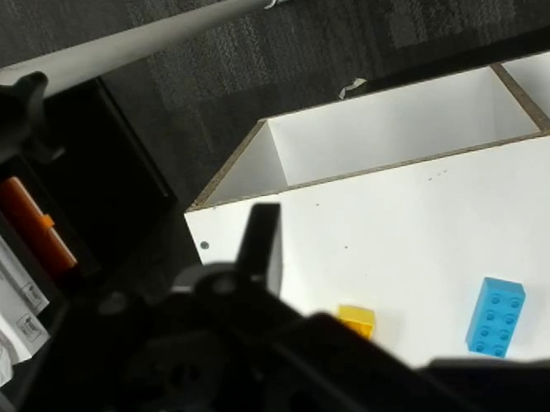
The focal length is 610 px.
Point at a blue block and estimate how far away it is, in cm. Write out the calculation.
Location: (496, 316)
Endpoints: (473, 311), (517, 325)
Apparent span = √((517 − 473)² + (325 − 311)²) = 46 px
Real span ≈ 3.7 cm
Distance = focal length × real span / apparent span = 610 × 3.7 / 46 = 49.1 cm
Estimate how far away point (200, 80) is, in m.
1.299
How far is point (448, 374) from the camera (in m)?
0.090
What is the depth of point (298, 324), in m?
0.095
